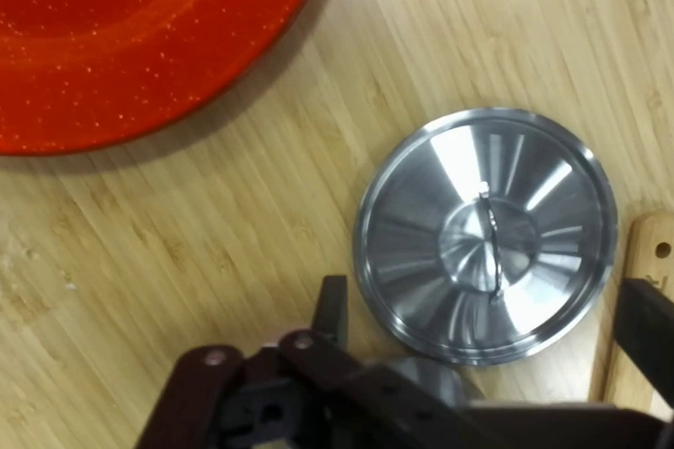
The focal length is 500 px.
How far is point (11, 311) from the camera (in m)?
0.23
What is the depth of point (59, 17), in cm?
20.0
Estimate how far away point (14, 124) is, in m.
0.19
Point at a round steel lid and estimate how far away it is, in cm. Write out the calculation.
Location: (400, 238)
Opposite edges: (354, 236), (616, 236)
Apparent span = 616 - 354 = 262 px
Real span ≈ 12.2 cm
Depth = focal length · real span / apparent span = 500 · 12.2 / 262 = 23.3 cm
